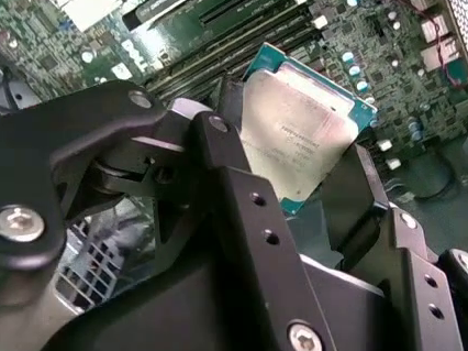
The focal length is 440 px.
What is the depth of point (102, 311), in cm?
6.3
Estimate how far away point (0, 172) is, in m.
0.070
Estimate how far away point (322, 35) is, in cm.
32.5
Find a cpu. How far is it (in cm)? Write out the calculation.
Position in the image: (299, 128)
Endpoints: (243, 83), (335, 163)
Apparent size = sqrt((335 - 243)^2 + (163 - 83)^2) = 122 px
True size: about 4.5 cm
Depth = focal length * true size / apparent size = 440 * 4.5 / 122 = 16.2 cm
